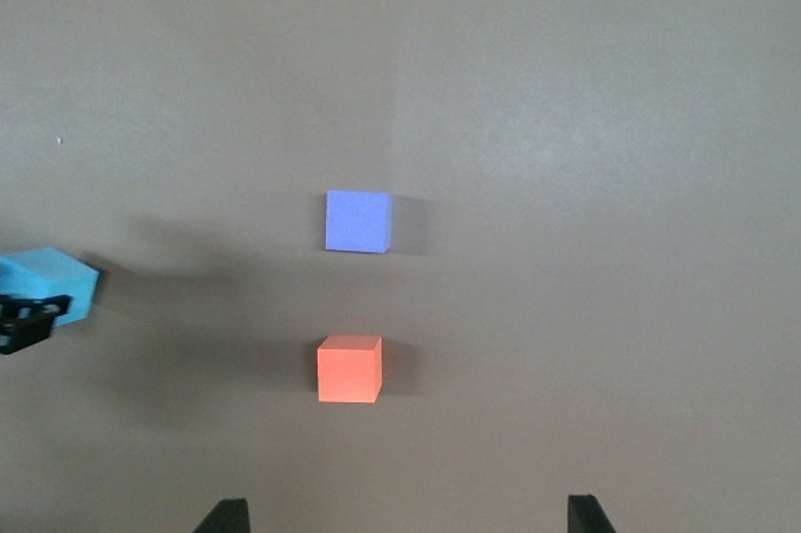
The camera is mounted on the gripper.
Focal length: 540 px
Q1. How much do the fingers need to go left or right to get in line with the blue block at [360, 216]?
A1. It's 2.8 inches left.

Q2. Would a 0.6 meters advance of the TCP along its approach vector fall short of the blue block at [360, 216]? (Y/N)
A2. N

